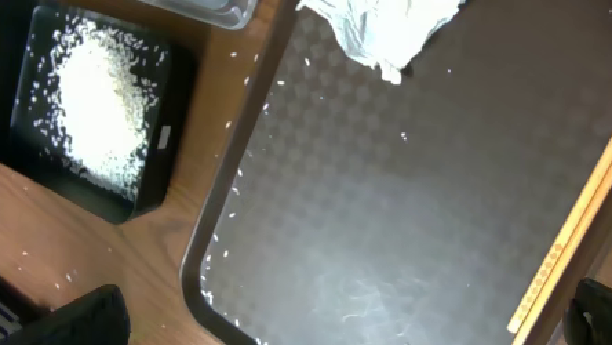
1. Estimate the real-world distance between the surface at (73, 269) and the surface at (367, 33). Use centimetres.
Roughly 42.1 cm
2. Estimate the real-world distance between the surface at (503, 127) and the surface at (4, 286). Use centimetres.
Roughly 60.7 cm
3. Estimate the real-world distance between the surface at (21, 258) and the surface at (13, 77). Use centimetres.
Roughly 21.6 cm
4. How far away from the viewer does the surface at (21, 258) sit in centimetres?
Roughly 56.7 cm
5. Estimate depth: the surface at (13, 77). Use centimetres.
Roughly 54.6 cm
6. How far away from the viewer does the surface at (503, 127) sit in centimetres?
Roughly 31.4 cm
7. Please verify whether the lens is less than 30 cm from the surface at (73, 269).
No
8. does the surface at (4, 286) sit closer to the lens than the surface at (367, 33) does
No
